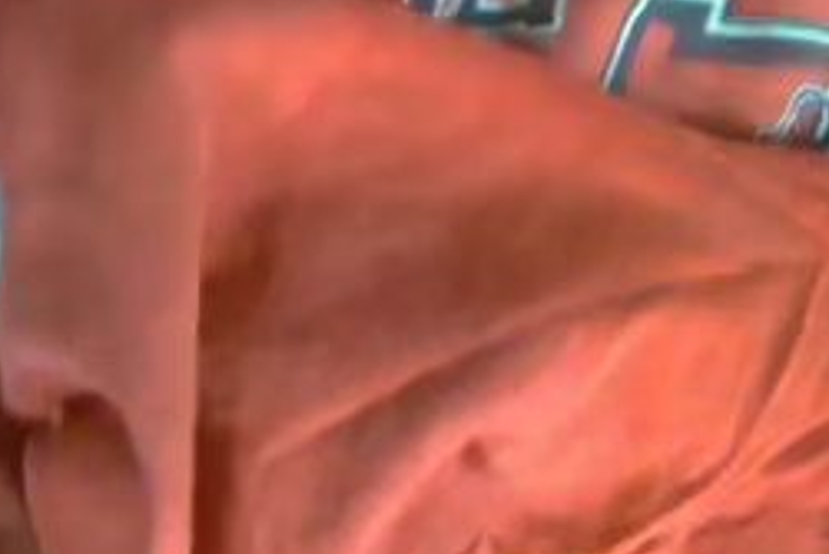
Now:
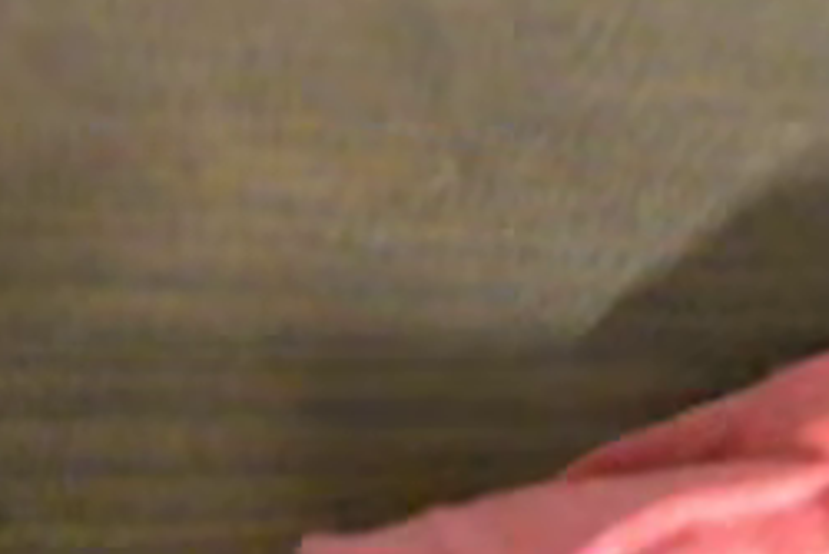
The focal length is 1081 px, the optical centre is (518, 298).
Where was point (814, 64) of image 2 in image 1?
out of view
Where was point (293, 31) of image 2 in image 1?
out of view
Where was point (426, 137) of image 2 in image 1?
out of view
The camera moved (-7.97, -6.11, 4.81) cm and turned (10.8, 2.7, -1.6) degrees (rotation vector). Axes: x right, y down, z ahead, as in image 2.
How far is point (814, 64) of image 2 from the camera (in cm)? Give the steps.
Match in image 1: out of view, so can't triangulate
Depth by eye ≈ 20.3 cm
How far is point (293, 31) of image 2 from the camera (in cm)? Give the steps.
Match in image 1: out of view, so can't triangulate
Depth by eye ≈ 16.5 cm
